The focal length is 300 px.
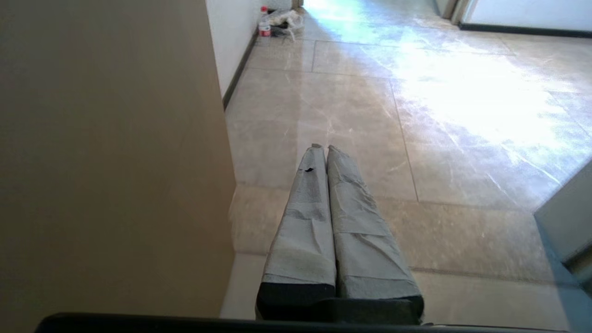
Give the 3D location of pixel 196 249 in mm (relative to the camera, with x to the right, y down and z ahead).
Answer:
(-179, 143, 544)

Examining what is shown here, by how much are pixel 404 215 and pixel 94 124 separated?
0.880m

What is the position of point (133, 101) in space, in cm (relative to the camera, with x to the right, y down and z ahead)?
(-17.4, -7.4, 32.1)

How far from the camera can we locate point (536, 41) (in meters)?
1.967

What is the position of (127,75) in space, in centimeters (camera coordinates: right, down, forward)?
(-17.3, -9.8, 30.7)

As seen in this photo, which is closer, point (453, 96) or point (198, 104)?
point (198, 104)

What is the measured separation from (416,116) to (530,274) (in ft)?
2.423

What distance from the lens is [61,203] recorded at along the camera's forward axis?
23.5 centimetres

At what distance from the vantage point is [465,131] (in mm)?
1265

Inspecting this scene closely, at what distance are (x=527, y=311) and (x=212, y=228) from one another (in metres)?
0.808

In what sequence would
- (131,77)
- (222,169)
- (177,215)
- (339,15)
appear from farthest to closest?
1. (339,15)
2. (222,169)
3. (177,215)
4. (131,77)

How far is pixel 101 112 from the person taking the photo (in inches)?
10.77

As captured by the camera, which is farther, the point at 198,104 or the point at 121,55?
the point at 198,104

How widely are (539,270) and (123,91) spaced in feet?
3.498

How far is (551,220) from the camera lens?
0.899m

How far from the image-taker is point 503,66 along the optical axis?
1703 millimetres

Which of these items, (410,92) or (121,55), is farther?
(410,92)

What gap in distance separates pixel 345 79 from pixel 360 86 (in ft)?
0.295

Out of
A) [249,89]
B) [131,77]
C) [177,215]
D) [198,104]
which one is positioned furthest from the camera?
[249,89]

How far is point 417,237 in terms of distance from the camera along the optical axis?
89.2 centimetres

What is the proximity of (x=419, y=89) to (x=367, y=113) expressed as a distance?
14.58 inches

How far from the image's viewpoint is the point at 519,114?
136.5cm

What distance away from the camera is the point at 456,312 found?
745 millimetres
